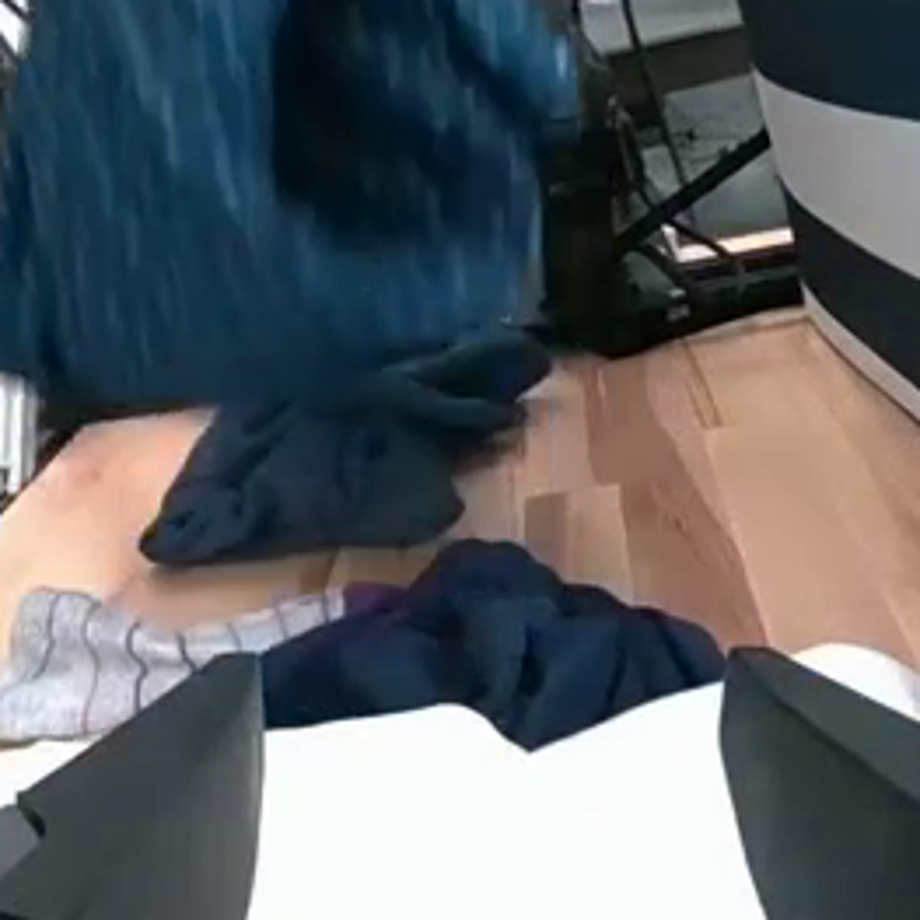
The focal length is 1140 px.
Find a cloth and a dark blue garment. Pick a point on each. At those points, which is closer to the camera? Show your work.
Cloth: pixel (316, 473), depth ~ 56.1 cm
Dark blue garment: pixel (508, 641), depth ~ 32.9 cm
Comparison: 32.9 < 56.1
Closer to the camera: dark blue garment
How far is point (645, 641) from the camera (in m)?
0.34
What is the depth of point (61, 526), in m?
0.64
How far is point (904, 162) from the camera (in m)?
0.42
